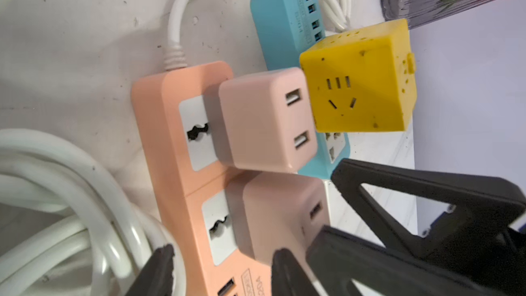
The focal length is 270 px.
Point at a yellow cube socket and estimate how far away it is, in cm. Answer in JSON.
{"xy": [358, 66], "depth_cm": 17.6}
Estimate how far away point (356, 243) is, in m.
0.11
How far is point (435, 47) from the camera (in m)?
0.54
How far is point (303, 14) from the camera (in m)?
0.21
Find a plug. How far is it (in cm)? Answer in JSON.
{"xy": [258, 108], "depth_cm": 12.3}
